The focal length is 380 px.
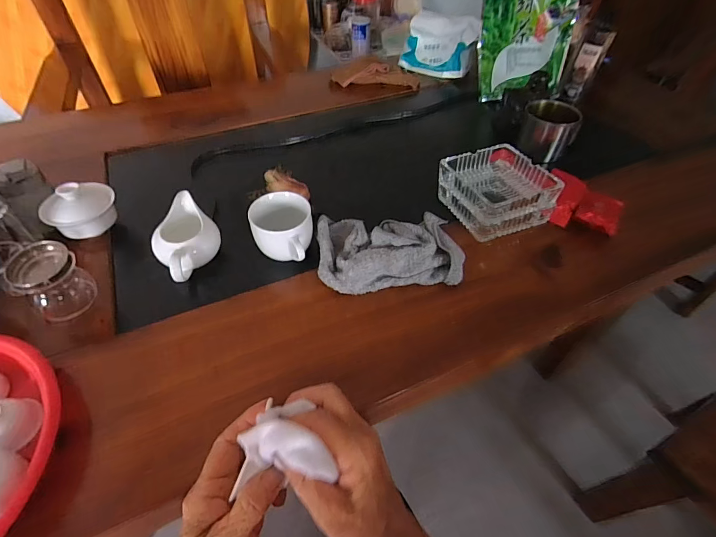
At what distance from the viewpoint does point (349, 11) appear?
137.8cm

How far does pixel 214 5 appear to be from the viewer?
54.66 inches

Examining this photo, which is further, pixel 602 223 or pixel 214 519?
pixel 602 223

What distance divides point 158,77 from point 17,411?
4.258 feet

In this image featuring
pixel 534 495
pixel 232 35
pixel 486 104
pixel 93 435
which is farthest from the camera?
pixel 232 35

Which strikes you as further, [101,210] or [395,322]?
[101,210]

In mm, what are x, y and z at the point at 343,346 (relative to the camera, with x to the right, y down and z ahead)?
(-16, 86, 414)

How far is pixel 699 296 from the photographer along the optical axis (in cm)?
119.9

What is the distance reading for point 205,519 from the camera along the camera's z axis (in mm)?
249

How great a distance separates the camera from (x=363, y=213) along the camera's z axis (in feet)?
1.913

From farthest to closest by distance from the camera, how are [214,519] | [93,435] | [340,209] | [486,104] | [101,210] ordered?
[486,104] > [340,209] > [101,210] > [93,435] > [214,519]

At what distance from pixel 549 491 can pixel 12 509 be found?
1.062 metres

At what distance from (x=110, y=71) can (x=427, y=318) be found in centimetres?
159.7

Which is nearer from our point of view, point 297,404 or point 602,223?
point 297,404

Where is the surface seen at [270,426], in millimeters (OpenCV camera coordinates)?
(-59, 107, 253)

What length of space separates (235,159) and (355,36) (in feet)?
2.970

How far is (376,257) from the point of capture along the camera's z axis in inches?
17.23

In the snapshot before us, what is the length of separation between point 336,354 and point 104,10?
1.566 metres

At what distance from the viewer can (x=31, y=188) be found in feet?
1.599

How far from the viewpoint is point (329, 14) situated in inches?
55.74

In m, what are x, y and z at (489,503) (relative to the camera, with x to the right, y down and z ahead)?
(0.366, 0.653, 1.043)

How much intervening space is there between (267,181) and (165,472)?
1.251 feet

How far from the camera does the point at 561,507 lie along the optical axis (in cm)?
92.7
